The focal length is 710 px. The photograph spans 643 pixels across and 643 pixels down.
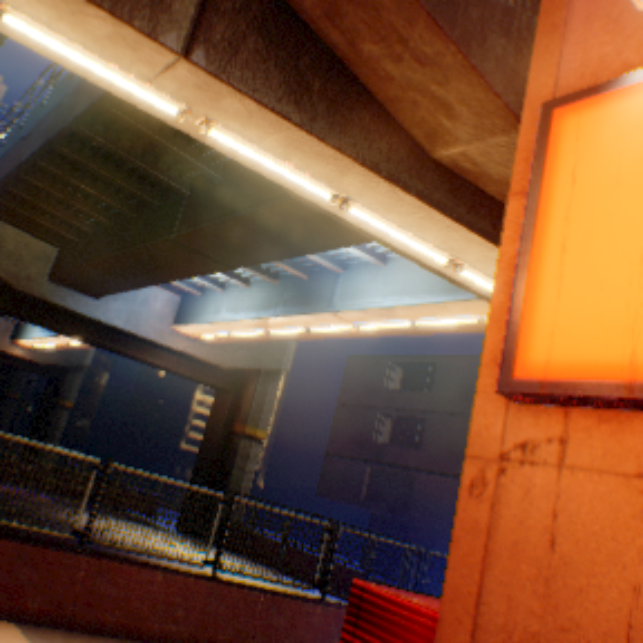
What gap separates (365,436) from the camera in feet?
138

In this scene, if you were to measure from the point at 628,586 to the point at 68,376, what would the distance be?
53738 millimetres

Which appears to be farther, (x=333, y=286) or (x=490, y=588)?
(x=333, y=286)

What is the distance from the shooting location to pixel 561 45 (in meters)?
4.31

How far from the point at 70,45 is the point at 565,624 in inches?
270

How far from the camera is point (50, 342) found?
148ft

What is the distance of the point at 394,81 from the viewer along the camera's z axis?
26.8 ft

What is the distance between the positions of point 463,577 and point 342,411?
4069 centimetres

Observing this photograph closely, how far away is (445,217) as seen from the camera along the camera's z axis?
929 cm

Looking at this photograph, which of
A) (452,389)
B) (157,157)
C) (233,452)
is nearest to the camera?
(157,157)

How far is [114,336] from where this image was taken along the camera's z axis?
2913cm

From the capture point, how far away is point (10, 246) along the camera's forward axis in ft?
82.8

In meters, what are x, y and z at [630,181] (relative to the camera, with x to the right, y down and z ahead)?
(1.43, -0.67, 3.40)

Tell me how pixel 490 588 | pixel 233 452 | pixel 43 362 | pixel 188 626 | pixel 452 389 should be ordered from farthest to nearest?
pixel 43 362 > pixel 452 389 > pixel 233 452 > pixel 188 626 > pixel 490 588

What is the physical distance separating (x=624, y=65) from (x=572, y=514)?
2.37 meters

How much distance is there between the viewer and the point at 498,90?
7.75 metres

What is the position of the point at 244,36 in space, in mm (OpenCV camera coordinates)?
(-852, -3130, 7438)

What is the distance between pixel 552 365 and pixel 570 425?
30 cm

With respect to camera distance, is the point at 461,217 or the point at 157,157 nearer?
the point at 461,217

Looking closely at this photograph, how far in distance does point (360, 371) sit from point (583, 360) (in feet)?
134

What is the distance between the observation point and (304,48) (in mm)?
7941

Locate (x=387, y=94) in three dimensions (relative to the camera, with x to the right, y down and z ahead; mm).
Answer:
(776, -2765, 8417)

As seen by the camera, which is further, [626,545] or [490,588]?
[490,588]
